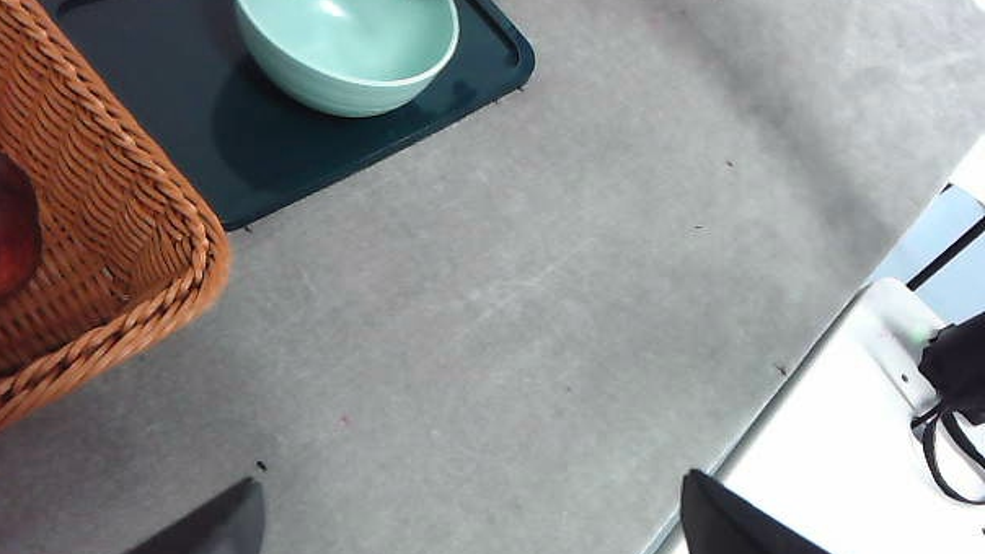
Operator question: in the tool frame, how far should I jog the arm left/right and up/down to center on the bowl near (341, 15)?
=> Move the gripper 8.2 cm left and 8.5 cm up.
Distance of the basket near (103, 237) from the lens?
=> 32.8 cm, roughly.
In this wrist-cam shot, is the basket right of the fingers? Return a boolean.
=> False
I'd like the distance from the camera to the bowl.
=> That's 45.1 cm.
